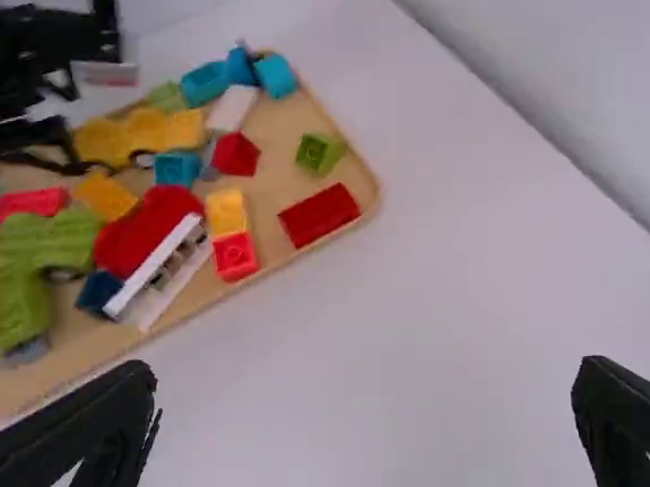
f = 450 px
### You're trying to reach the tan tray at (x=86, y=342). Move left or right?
left

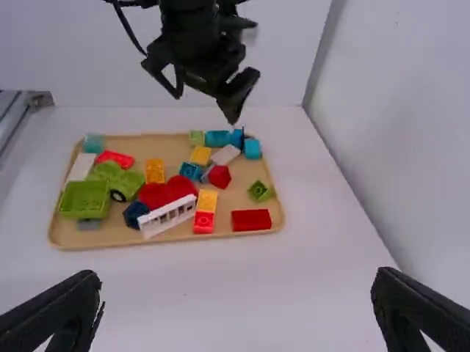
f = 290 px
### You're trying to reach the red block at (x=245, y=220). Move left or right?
right

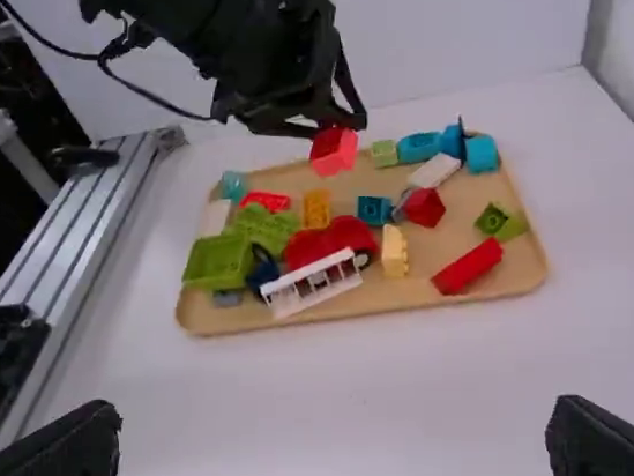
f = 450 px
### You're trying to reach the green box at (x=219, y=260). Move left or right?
left

